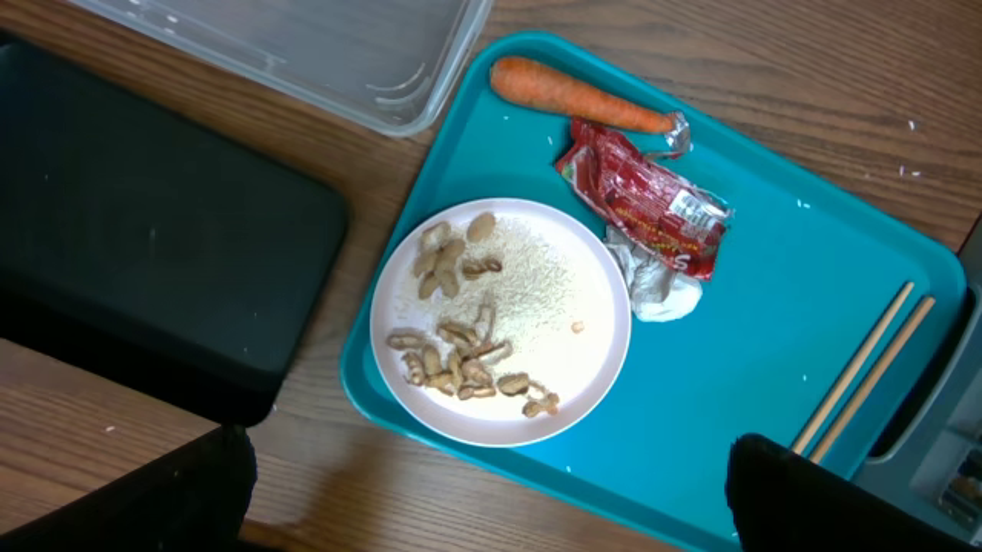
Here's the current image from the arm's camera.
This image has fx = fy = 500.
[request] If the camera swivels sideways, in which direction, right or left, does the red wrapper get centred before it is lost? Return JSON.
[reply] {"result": "right"}
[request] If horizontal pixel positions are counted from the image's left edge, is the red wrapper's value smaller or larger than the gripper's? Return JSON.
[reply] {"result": "larger"}
